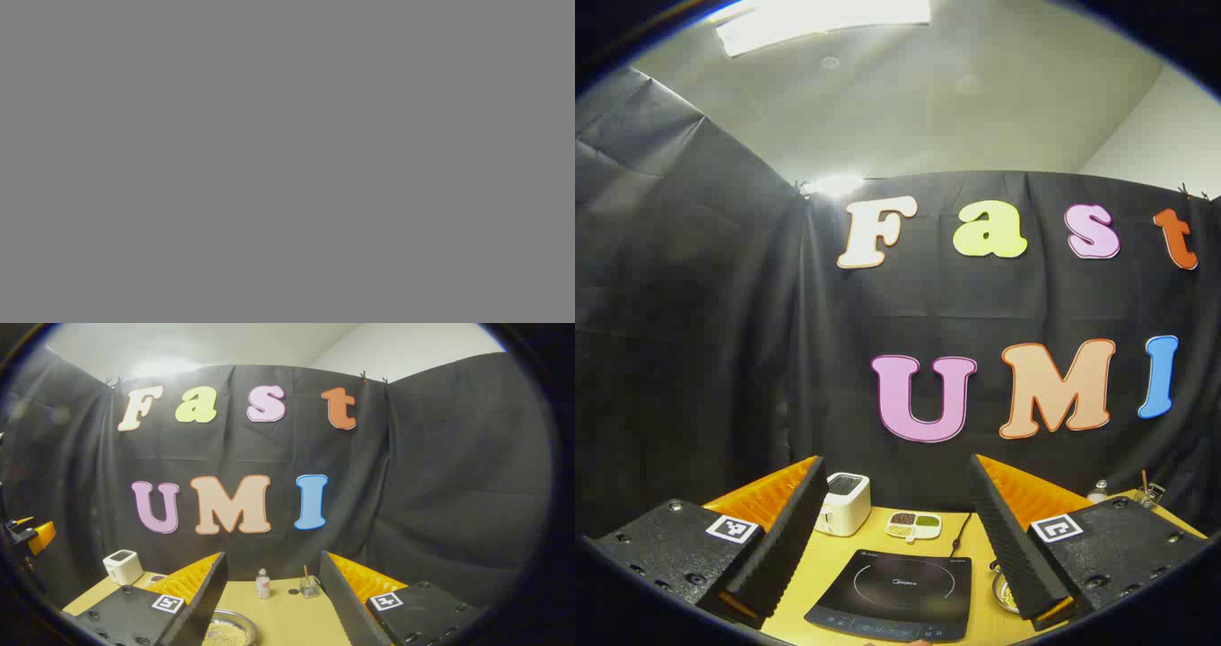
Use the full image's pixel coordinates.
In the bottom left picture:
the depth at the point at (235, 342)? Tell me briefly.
The point at (235, 342) has a depth from the camera of 154 cm.
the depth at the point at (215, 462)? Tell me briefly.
The point at (215, 462) has a depth from the camera of 84 cm.
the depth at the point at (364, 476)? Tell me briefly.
The point at (364, 476) has a depth from the camera of 96 cm.
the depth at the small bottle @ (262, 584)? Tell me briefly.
The small bottle @ (262, 584) has a depth from the camera of 69 cm.
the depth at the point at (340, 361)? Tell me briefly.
The point at (340, 361) has a depth from the camera of 162 cm.
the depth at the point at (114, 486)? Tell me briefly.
The point at (114, 486) has a depth from the camera of 70 cm.
